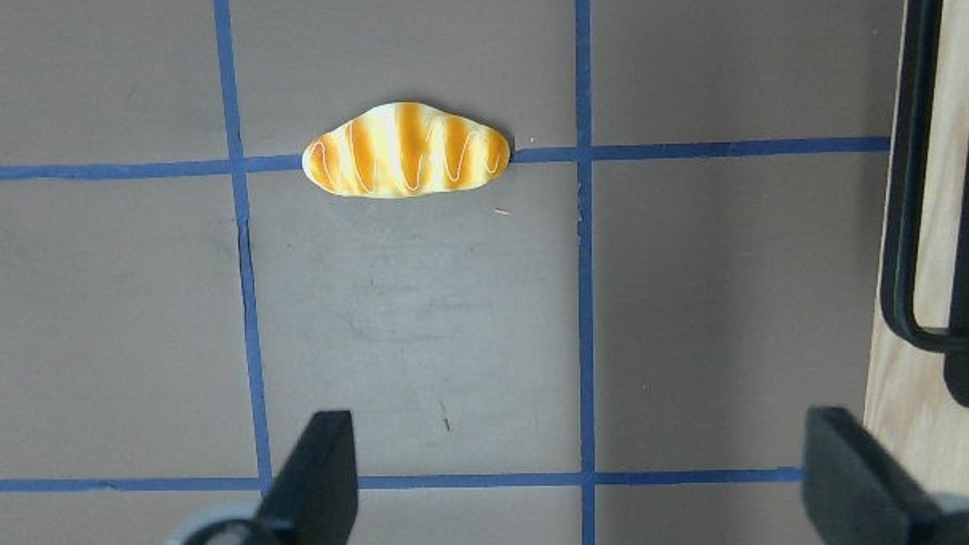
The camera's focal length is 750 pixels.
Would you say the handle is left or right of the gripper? Right
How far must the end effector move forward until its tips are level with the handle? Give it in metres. 0.132 meters
